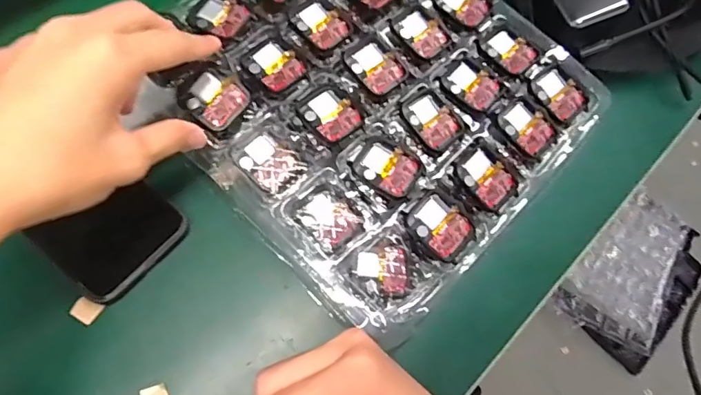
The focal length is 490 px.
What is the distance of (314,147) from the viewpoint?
0.344m

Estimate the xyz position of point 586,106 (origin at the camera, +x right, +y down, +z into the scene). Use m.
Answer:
(0.182, -0.070, 0.377)

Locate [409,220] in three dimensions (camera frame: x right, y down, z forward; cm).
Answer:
(3.9, 1.5, 32.5)

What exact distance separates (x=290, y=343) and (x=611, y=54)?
36.9 cm

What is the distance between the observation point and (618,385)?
106.5 cm

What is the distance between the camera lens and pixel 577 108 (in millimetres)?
372

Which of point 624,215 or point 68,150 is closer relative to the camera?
point 68,150

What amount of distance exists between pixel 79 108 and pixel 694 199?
1.487 m

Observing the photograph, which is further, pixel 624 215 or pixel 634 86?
pixel 624 215

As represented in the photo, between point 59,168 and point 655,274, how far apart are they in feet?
3.863

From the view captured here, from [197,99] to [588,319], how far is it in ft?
3.269

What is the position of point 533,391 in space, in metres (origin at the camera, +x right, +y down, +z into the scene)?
(0.395, 0.418, 1.056)

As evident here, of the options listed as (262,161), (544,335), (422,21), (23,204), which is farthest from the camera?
(544,335)

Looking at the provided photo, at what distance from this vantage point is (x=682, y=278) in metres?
1.111

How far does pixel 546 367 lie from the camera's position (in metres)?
1.070

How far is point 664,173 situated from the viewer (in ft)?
4.322

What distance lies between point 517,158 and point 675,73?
190 mm

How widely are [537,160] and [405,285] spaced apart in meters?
0.134

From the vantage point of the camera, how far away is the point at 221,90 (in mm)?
332

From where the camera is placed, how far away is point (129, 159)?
0.249m

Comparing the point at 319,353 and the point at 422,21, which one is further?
the point at 422,21

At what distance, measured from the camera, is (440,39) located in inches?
14.88

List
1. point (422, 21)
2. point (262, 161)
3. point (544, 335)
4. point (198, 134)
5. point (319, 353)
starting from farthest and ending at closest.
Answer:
point (544, 335) > point (422, 21) > point (262, 161) > point (198, 134) > point (319, 353)
